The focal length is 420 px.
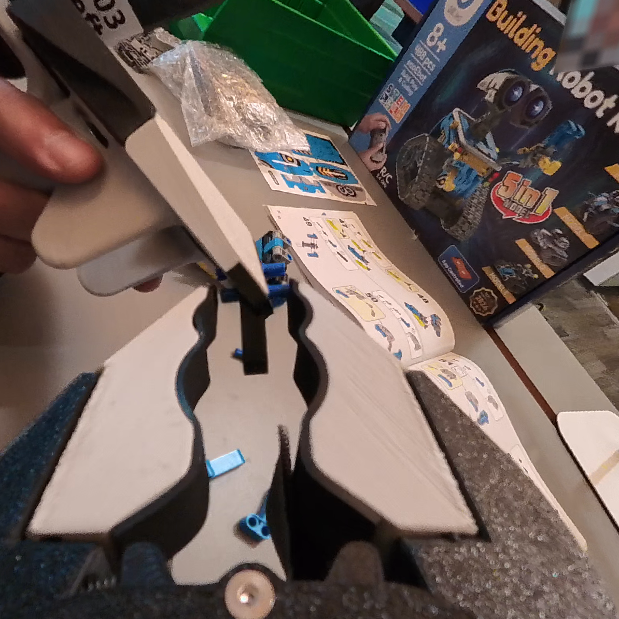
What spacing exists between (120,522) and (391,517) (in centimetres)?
4.2

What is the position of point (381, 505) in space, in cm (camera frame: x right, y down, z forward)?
(1.1, 3.1, 6.7)

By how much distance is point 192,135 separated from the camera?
374mm

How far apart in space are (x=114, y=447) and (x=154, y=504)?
15 millimetres

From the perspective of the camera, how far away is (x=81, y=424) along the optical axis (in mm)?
74

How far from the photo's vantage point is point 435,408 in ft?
0.287

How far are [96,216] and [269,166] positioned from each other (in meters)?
0.336

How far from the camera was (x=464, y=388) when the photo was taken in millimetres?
369

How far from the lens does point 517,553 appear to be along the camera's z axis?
0.063 metres

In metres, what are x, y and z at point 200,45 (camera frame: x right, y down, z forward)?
(-0.108, -0.254, 0.405)

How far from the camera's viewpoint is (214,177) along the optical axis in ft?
1.225

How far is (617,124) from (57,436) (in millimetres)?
469

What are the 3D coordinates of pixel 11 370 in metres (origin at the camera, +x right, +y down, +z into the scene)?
(-0.141, 0.029, 0.179)

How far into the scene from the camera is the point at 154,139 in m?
0.123

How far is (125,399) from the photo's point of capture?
8.1cm

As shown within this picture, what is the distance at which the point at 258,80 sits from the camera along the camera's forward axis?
17.03 inches
